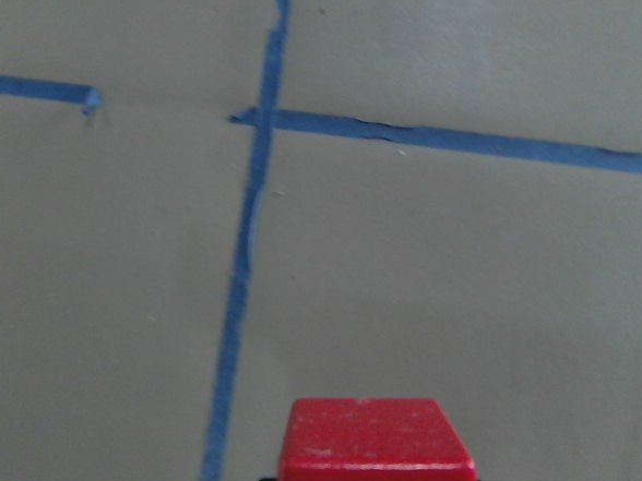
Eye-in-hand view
**What's the spatial distance between the point at [634, 16] and the point at [566, 468]? (in inches) Tell me briefly.**
Best guess: 8.6 inches.

**Estimate the distance between the camera and the point at [634, 16]. (in inches) Tell me briefly.**
9.6 inches from the camera.

**Distance of the point at [635, 232] from the lens? (in inches) Tell me briefly.**
That's 9.3 inches.

**How distant is the point at [395, 356] from the point at [71, 356]? (in inches) Tell me briefly.**
It comes to 6.4 inches.

**What's the camera's distance to the point at [617, 208]? (in inches) Tell me briefly.**
9.4 inches.

**From where this photo was taken, how far away is the point at [395, 356]? (in inches) Tell me briefly.**
The camera is 9.5 inches from the point at [395, 356].

